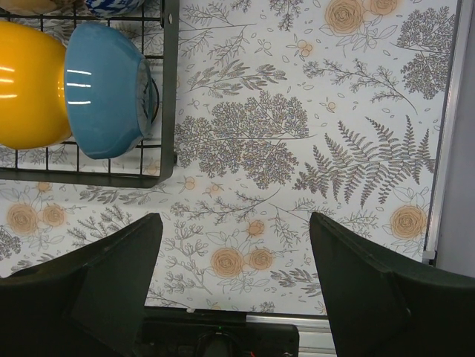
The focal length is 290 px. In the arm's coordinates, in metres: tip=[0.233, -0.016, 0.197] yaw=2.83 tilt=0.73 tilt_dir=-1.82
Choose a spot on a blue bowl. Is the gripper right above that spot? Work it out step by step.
Blue bowl: at (107, 78)
Spot straight below the gripper: (246, 175)
Error right in the image ≈ -0.102 m
Error up in the image ≈ 0.087 m
Image right, in the arm's axes = (cos(yaw), sin(yaw)) = (cos(2.83), sin(2.83)) = (-0.952, 0.307)
Image up, in the arm's axes = (-sin(yaw), cos(yaw)) = (-0.307, -0.952)
Move = error right × image right + error up × image up = -0.102 × (-0.952, 0.307) + 0.087 × (-0.307, -0.952) = (0.070, -0.114) m
Goal = tip + move = (0.233, -0.016) + (0.070, -0.114) = (0.303, -0.130) m
Distance to move = √(0.070² + (-0.114)²) = 0.134 m
Lined up (within 0.02 m)? 0.134 ≥ 0.02, so no
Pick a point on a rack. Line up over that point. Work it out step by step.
Rack: at (40, 167)
Spot straight below the gripper: (246, 175)
Error right in the image ≈ -0.248 m
Error up in the image ≈ 0.009 m
Image right, in the arm's axes = (cos(yaw), sin(yaw)) = (cos(2.83), sin(2.83)) = (-0.952, 0.307)
Image up, in the arm's axes = (-sin(yaw), cos(yaw)) = (-0.307, -0.952)
Move = error right × image right + error up × image up = -0.248 × (-0.952, 0.307) + 0.009 × (-0.307, -0.952) = (0.233, -0.085) m
Goal = tip + move = (0.233, -0.016) + (0.233, -0.085) = (0.466, -0.101) m
Distance to move = √(0.233² + (-0.085)²) = 0.248 m
Already lined up (within 0.02 m)? 0.248 ≥ 0.02, so no
